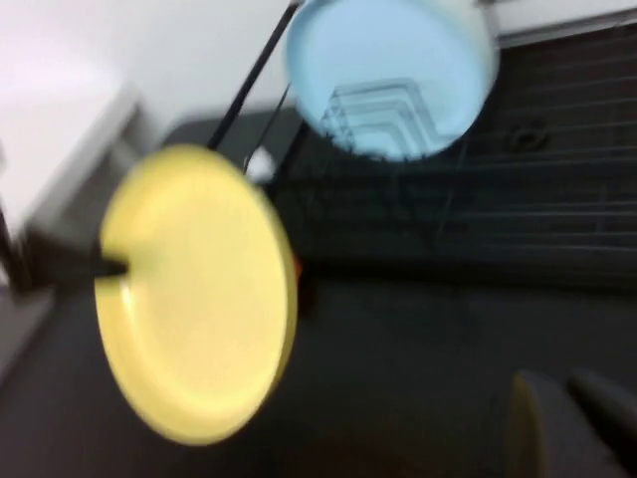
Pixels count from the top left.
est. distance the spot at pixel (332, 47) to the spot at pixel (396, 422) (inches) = 13
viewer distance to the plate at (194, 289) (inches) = 17
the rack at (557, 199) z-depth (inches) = 20
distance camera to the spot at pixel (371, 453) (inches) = 18
